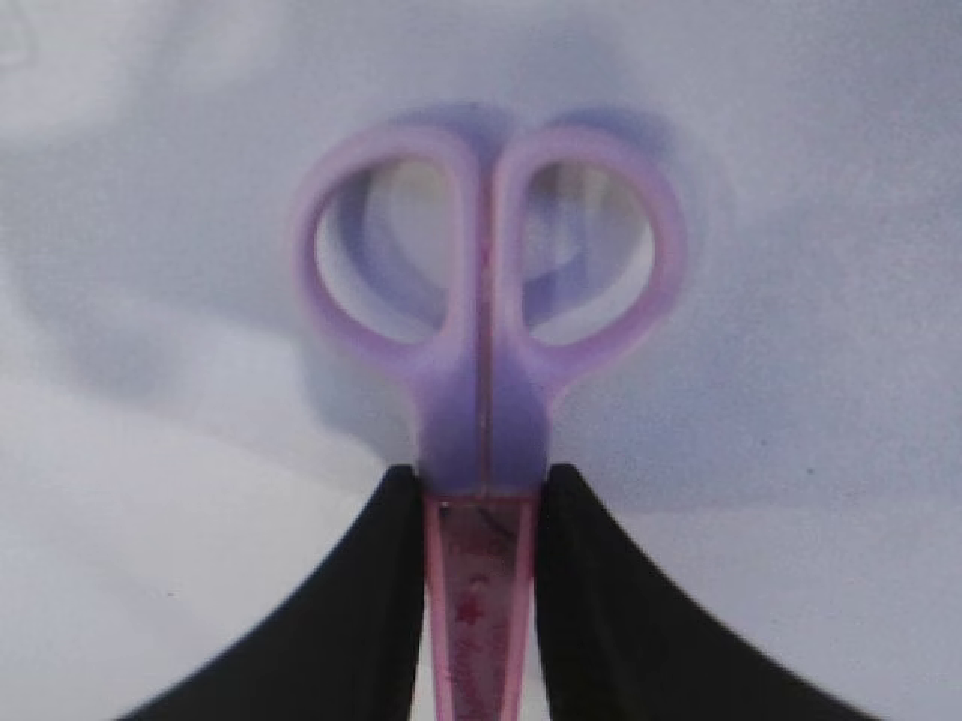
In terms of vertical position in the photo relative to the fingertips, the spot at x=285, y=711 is further down.
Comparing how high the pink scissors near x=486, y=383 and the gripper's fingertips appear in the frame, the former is higher.
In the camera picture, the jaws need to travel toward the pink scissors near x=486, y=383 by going up.
